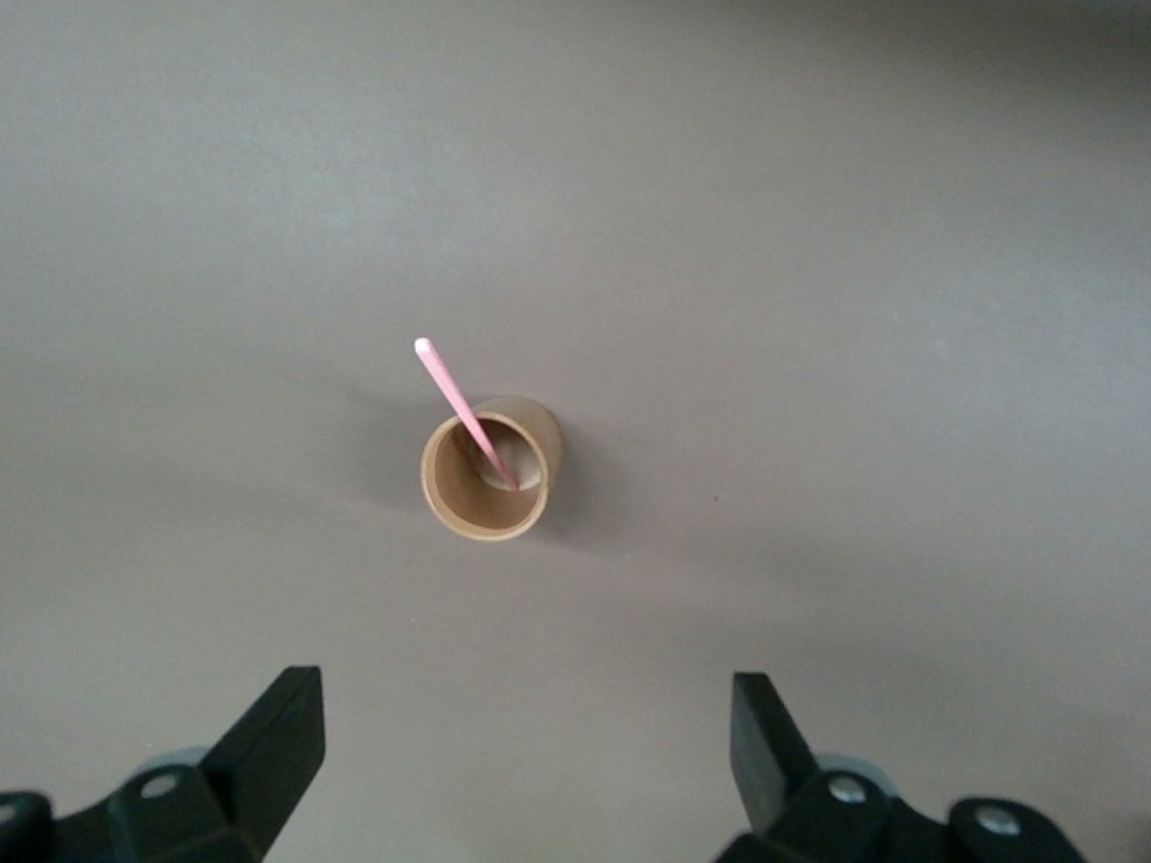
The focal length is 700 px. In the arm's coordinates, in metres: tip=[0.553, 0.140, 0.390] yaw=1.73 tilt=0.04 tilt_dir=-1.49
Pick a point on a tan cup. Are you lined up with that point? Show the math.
Tan cup: pixel (470, 495)
Spot straight below the gripper: (583, 453)
Offset right in the image ≈ -0.079 m
Offset up in the image ≈ -0.022 m
Image right, in the arm's axes = (cos(yaw), sin(yaw)) = (cos(1.73), sin(1.73)) = (-0.159, 0.987)
Image up, in the arm's axes = (-sin(yaw), cos(yaw)) = (-0.987, -0.159)
Move = offset right × image right + offset up × image up = -0.079 × (-0.159, 0.987) + (-0.022) × (-0.987, -0.159) = (0.034, -0.074) m
Target = tip + move = (0.553, 0.140) + (0.034, -0.074) = (0.587, 0.066) m
Length of the move = √(0.034² + (-0.074)²) = 0.081 m
Lined up (within 0.02 m)? 0.081 ≥ 0.02, so no
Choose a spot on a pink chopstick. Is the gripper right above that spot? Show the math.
Pink chopstick: pixel (425, 349)
Spot straight below the gripper: (583, 453)
Offset right in the image ≈ -0.073 m
Offset up in the image ≈ 0.082 m
Image right, in the arm's axes = (cos(yaw), sin(yaw)) = (cos(1.73), sin(1.73)) = (-0.159, 0.987)
Image up, in the arm's axes = (-sin(yaw), cos(yaw)) = (-0.987, -0.159)
Move = offset right × image right + offset up × image up = -0.073 × (-0.159, 0.987) + 0.082 × (-0.987, -0.159) = (-0.069, -0.085) m
Target = tip + move = (0.553, 0.140) + (-0.069, -0.085) = (0.484, 0.055) m
Length of the move = √((-0.069)² + (-0.085)²) = 0.109 m
Lined up (within 0.02 m)? 0.109 ≥ 0.02, so no
